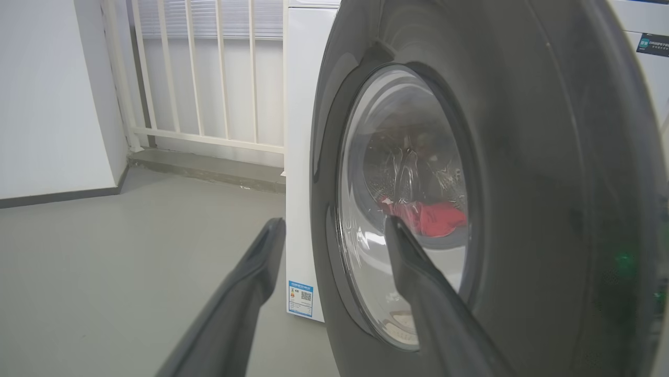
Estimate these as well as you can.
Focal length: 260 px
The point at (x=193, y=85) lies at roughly 1.45 m from the camera.
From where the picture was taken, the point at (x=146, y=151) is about 1.74 m away.
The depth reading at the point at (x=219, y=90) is 1.44 m.
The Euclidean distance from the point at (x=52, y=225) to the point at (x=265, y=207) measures 0.96 m.
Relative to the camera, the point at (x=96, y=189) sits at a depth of 1.31 m.
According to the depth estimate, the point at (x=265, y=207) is 1.41 m from the camera.
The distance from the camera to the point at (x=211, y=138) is 1.56 m.
